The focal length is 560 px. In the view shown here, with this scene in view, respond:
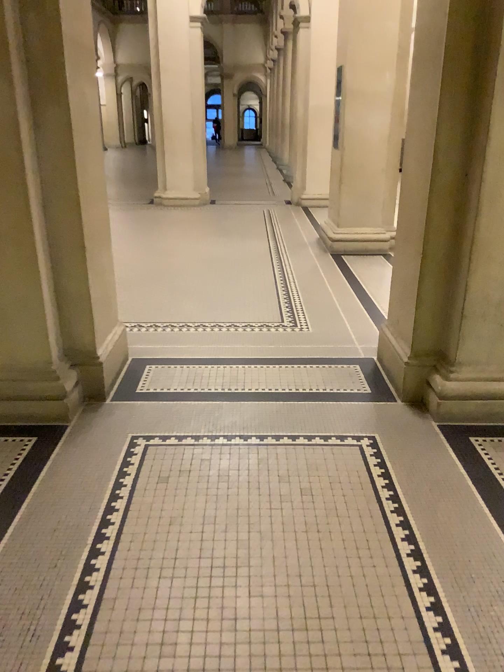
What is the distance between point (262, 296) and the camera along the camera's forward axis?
4.87m

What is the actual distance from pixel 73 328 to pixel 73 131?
3.34 ft

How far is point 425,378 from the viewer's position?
9.98 feet

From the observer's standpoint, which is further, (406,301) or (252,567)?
(406,301)

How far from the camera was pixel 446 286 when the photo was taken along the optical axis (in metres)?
2.87

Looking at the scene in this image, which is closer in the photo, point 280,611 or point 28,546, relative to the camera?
point 280,611

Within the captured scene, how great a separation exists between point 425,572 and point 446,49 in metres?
2.25

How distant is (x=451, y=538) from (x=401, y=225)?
164 cm

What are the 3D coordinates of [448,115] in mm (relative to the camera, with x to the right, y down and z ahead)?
(948, -1020, 2668)

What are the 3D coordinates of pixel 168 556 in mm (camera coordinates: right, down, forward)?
(-298, 819, 2002)

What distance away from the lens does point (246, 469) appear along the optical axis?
251 centimetres

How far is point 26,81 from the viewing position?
2.54m

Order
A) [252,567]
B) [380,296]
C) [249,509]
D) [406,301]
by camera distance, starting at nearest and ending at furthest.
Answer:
1. [252,567]
2. [249,509]
3. [406,301]
4. [380,296]

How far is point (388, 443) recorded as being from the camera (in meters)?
2.71

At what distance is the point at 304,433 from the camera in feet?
9.20

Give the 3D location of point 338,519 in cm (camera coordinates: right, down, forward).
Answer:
(35, 75, 219)

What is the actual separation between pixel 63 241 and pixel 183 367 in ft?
3.65

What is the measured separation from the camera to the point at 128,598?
5.99ft

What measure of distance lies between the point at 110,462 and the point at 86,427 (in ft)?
1.21

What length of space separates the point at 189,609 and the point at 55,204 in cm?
197

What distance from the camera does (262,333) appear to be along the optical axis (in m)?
4.13

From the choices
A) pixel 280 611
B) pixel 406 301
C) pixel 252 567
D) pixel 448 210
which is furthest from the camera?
pixel 406 301

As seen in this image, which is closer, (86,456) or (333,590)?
(333,590)
